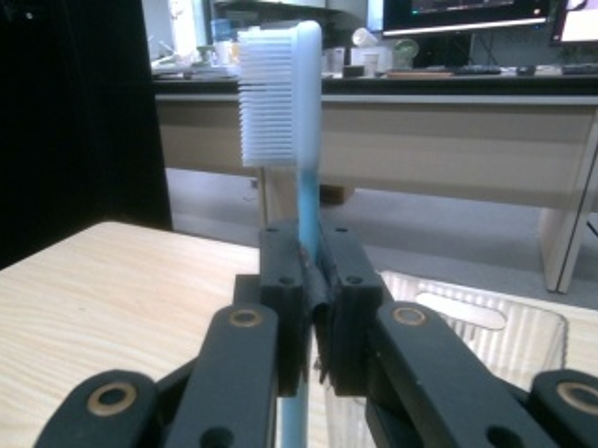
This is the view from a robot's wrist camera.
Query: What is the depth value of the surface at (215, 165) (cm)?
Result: 193cm
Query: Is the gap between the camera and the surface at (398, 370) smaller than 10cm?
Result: Yes
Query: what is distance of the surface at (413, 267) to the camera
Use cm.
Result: 175cm
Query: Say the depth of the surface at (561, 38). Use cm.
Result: 154cm
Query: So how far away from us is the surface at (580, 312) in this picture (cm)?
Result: 43cm
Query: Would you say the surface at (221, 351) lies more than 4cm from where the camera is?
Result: Yes
